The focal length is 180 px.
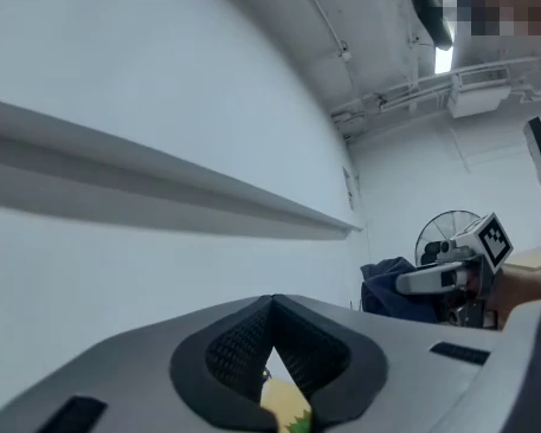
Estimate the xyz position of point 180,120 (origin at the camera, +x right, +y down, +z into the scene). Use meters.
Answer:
(-0.228, -0.243, 0.388)

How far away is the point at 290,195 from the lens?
788 millimetres

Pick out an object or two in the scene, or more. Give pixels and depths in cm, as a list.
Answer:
- cloth (388, 290): 20.9 cm

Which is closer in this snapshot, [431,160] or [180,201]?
[180,201]

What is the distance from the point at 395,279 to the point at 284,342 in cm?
19.8

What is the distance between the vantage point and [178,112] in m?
0.384

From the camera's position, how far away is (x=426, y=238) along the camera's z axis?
6.306 feet

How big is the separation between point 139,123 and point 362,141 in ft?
10.458

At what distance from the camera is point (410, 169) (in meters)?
2.179

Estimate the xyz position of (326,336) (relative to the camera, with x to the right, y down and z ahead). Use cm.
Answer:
(2.3, 5.0, 6.5)

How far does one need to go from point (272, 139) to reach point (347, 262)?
1.759 meters

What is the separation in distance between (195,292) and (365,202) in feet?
8.855

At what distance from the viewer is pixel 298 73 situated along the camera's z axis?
1.413 metres

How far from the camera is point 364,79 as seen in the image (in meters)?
1.770

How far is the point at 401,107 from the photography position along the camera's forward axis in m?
2.014

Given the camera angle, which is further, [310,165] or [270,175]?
[310,165]

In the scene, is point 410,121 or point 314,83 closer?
point 314,83

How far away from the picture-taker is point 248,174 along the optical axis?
0.573 metres
